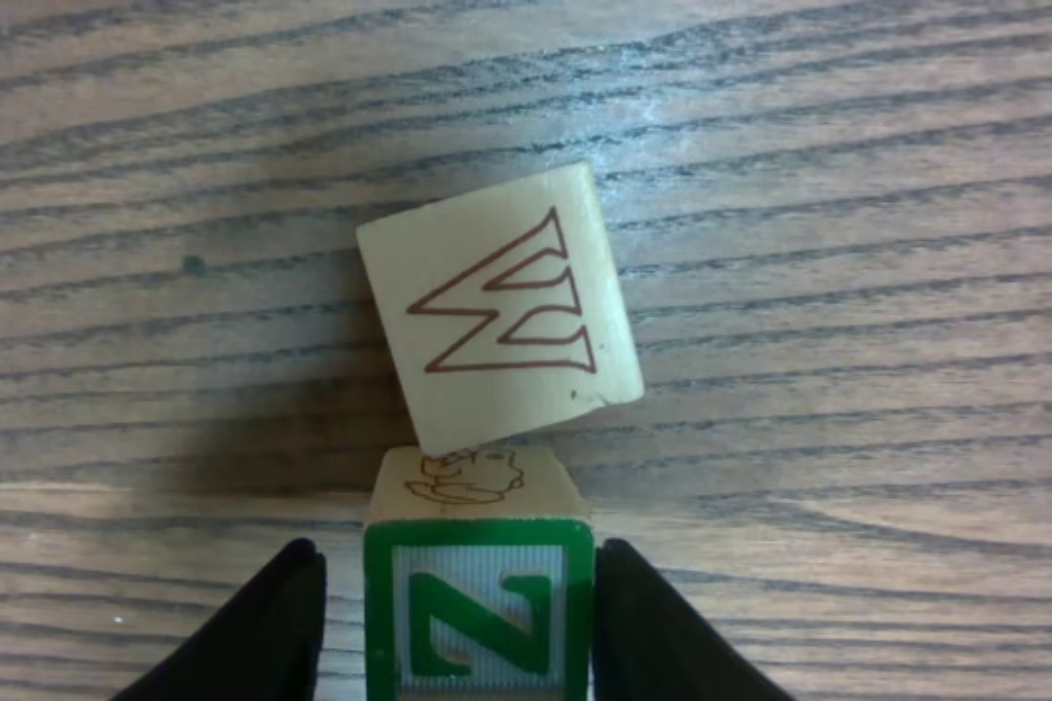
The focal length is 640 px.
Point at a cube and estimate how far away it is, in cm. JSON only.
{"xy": [478, 536], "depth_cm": 7.8}
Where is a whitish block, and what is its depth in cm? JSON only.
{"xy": [491, 265], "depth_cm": 7.6}
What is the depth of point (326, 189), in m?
0.104
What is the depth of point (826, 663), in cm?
11.7
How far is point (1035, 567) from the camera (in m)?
0.113
